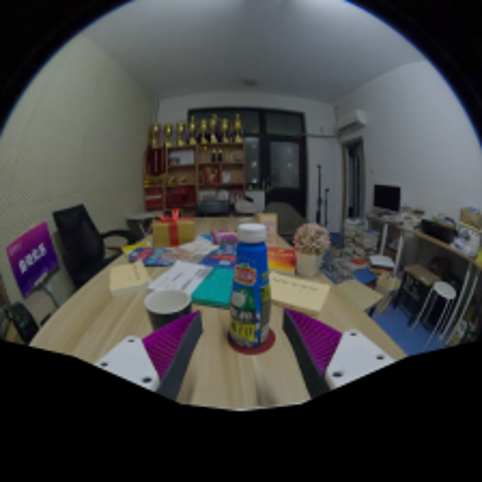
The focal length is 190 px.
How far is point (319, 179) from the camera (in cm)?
353.9
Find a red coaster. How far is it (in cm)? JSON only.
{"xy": [252, 349], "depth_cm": 29.2}
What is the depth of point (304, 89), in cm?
257.9
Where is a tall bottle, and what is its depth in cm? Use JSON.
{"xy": [250, 285], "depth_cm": 26.8}
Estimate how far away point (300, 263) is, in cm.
57.7
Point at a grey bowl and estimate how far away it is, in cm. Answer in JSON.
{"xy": [168, 306], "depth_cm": 30.5}
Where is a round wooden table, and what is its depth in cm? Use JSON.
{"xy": [227, 384], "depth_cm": 22.0}
